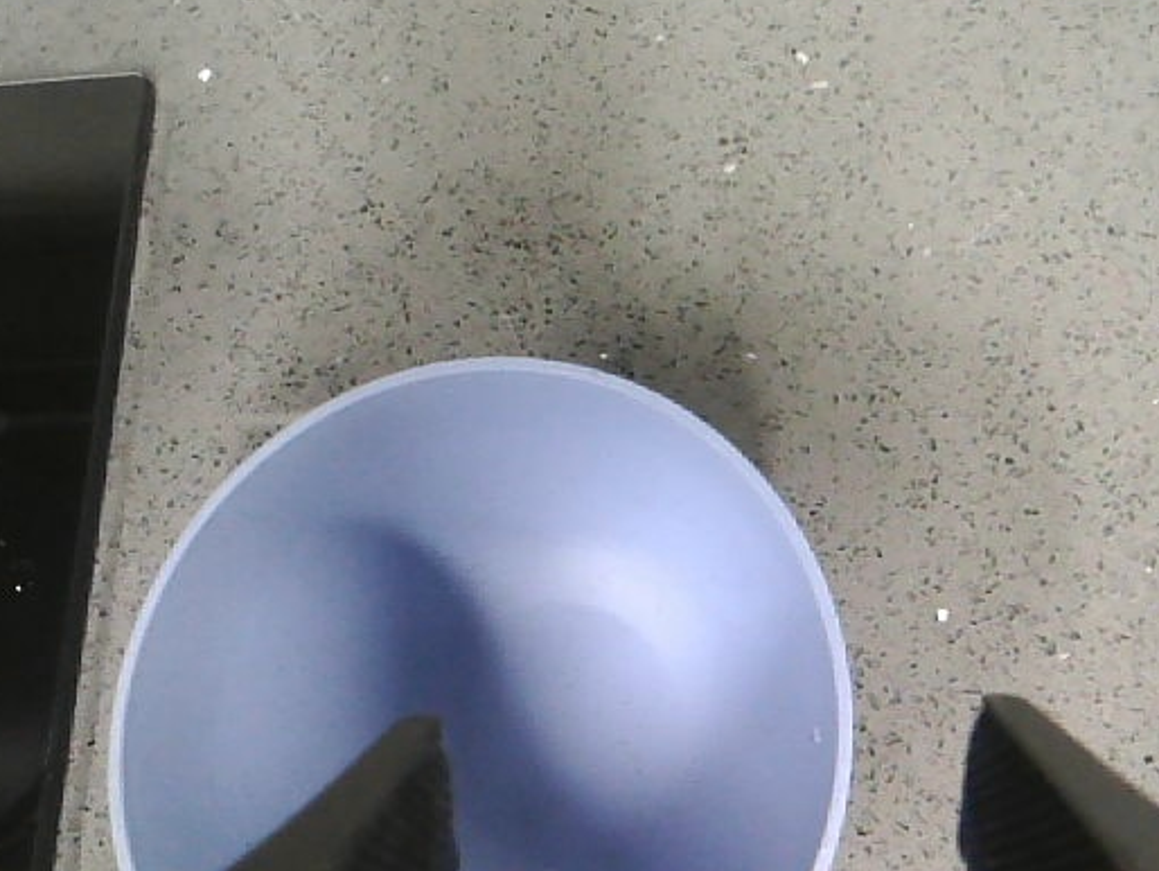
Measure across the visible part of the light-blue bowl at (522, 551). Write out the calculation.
True span ≈ 15.0 cm
Edge pixels: (175, 552), (830, 859)
Span in pixels = √((830 − 175)² + (859 − 552)²) = 723 px
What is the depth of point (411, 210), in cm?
33.7
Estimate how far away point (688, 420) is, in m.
0.235
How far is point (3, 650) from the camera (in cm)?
30.5
